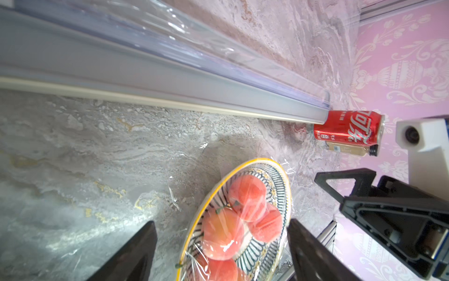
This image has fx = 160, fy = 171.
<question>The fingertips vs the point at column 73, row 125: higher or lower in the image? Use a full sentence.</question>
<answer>The fingertips are lower in the image.</answer>
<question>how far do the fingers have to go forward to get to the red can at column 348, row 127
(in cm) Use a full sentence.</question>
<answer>The approach depth from the fingertips to the red can at column 348, row 127 is about 22.4 cm.</answer>
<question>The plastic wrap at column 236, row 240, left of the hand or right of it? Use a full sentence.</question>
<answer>The plastic wrap at column 236, row 240 lies to the gripper's right.</answer>
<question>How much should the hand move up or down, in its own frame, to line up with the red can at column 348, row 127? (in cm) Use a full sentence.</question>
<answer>The gripper's vertical error to the red can at column 348, row 127, expressed in its own frame, is 3.5 cm down.</answer>
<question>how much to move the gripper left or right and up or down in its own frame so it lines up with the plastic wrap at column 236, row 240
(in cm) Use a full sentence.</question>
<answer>In the gripper's own frame, pointing the fingers straight at the plastic wrap at column 236, row 240 calls for a shift of 1.3 cm to the right and 7.0 cm down.</answer>
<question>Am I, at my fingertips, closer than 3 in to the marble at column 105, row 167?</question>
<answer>no</answer>
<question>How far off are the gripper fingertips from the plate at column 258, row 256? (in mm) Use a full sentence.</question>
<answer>The plate at column 258, row 256 sits 222 mm from the gripper's fingertips.</answer>
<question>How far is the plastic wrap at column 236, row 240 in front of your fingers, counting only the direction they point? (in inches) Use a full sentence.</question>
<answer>The plastic wrap at column 236, row 240 lies ahead of the gripper tips, along the gripper axis, by 1.4 in.</answer>
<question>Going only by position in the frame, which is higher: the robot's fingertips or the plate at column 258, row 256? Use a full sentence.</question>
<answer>In the frame, the robot's fingertips appear higher than the plate at column 258, row 256.</answer>
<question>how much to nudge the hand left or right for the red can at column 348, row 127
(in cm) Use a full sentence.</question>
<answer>The left/right displacement of the red can at column 348, row 127 relative to the tool tip is 24.9 cm to the right.</answer>
